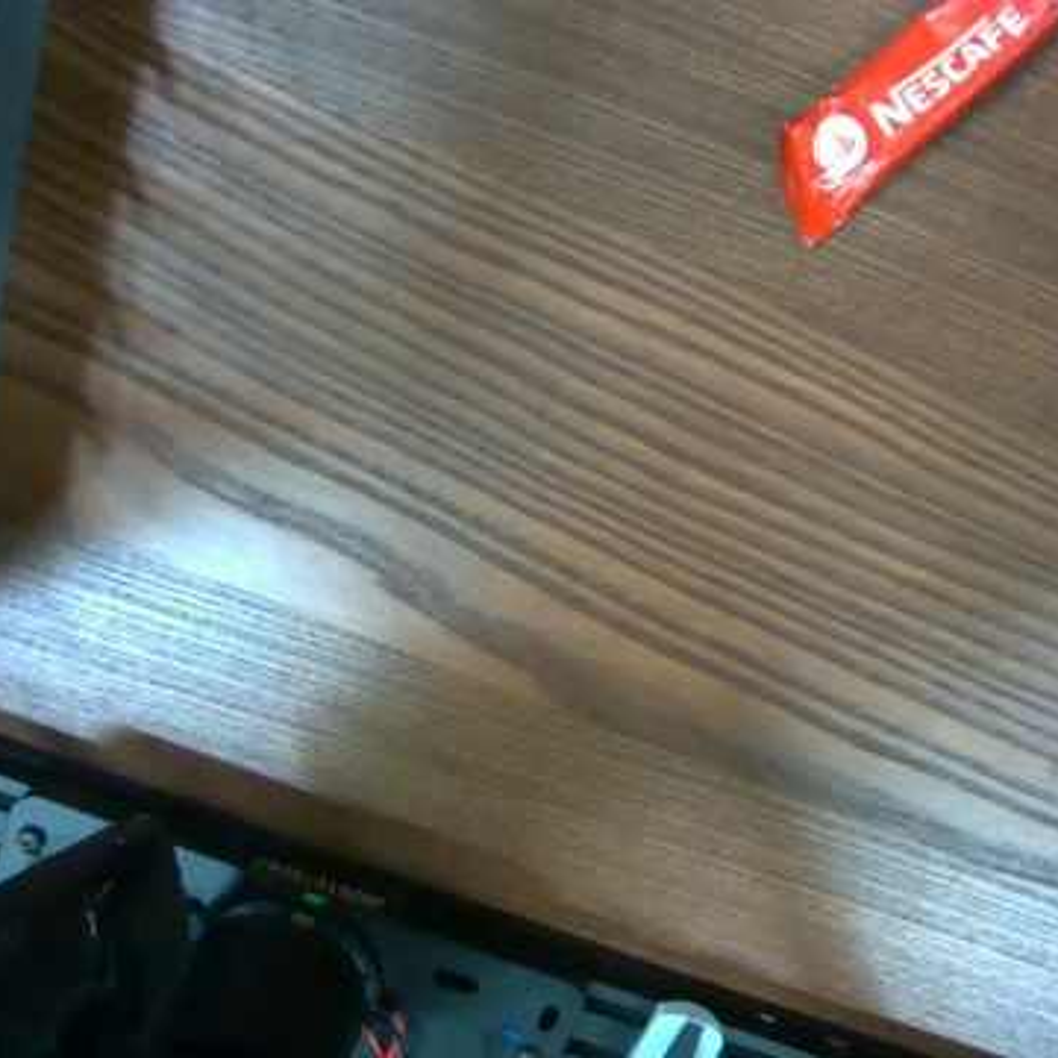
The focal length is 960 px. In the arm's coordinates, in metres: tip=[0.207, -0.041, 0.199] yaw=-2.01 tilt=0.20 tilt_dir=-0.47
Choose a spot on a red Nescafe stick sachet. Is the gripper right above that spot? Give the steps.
Red Nescafe stick sachet: at (909, 72)
Spot straight below the gripper: (641, 465)
Error right in the picture ≈ 0.074 m
Error up in the picture ≈ 0.114 m
Picture right, in the arm's axes = (cos(yaw), sin(yaw)) = (cos(-2.01), sin(-2.01)) = (-0.425, -0.905)
Picture up, in the arm's axes = (-sin(yaw), cos(yaw)) = (0.905, -0.425)
Move = error right × picture right + error up × picture up = 0.074 × (-0.425, -0.905) + 0.114 × (0.905, -0.425) = (0.072, -0.115) m
Goal = tip + move = (0.207, -0.041) + (0.072, -0.115) = (0.279, -0.156) m
Distance to move = √(0.072² + (-0.115)²) = 0.136 m
Lined up (within 0.02 m)? 0.136 ≥ 0.02, so no
